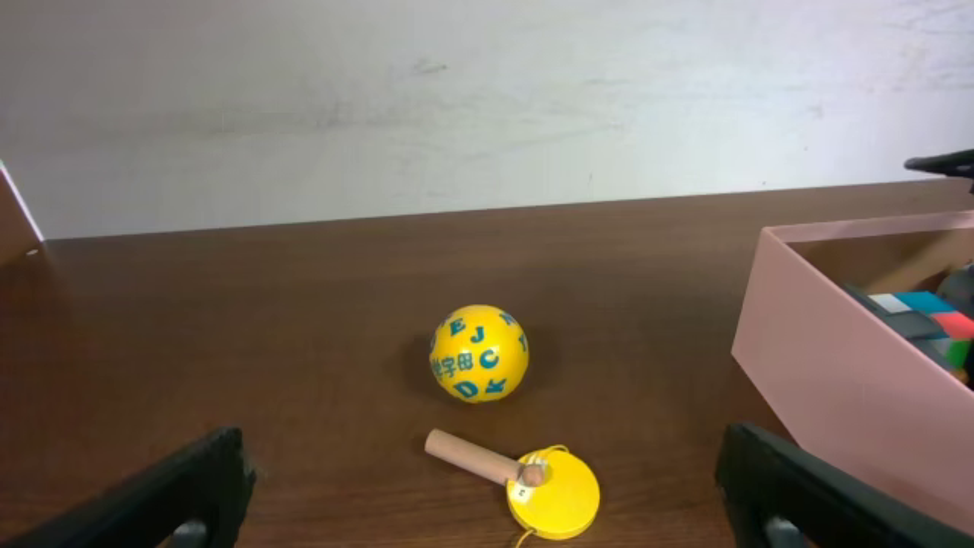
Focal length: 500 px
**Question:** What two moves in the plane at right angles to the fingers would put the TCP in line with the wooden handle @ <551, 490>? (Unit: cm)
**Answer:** right 3.5 centimeters, down 14.8 centimeters

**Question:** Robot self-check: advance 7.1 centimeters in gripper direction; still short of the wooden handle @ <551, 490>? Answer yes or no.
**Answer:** yes

